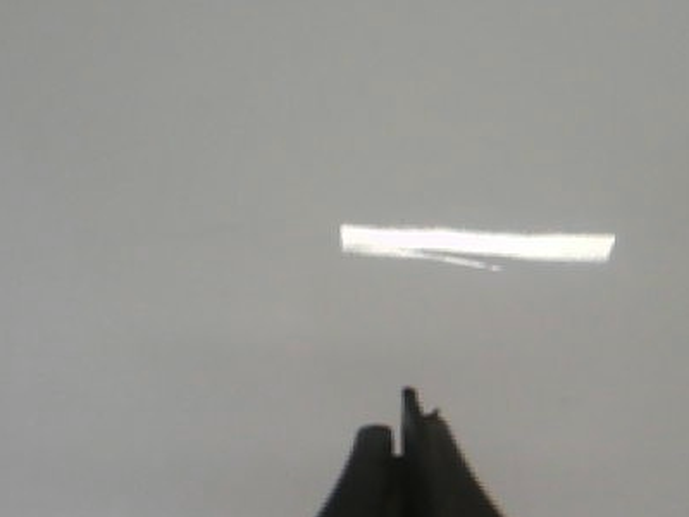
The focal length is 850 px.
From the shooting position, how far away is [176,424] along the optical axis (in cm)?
45.4

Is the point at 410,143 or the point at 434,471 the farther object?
the point at 410,143

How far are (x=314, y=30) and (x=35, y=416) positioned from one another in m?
0.255

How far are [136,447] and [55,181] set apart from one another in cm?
15.1

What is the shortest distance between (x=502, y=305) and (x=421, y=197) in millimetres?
73

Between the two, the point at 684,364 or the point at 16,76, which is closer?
the point at 684,364

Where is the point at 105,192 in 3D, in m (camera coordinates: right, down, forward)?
(-0.130, -0.036, 0.474)

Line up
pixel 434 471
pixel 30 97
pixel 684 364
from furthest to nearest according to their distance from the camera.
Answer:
pixel 30 97 > pixel 684 364 > pixel 434 471

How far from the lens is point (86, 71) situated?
1.570ft

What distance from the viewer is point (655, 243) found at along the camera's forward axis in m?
0.446

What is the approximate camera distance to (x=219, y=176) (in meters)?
0.469

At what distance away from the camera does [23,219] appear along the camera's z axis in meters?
0.476

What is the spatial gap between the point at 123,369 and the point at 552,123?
0.266m

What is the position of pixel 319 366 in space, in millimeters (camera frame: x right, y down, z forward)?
(-13, 57, 451)

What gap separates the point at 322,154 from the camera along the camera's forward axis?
0.465 meters

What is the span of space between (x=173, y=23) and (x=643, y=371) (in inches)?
12.47

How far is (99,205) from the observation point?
0.473 metres

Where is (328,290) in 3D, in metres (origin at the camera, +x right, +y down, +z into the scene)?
(-0.009, 0.017, 0.457)

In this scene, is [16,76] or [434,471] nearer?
[434,471]

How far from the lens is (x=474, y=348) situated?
44.6cm

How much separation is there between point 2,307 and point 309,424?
0.583 feet

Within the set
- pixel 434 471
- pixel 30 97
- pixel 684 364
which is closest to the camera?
pixel 434 471

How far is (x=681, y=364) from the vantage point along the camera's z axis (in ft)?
1.435
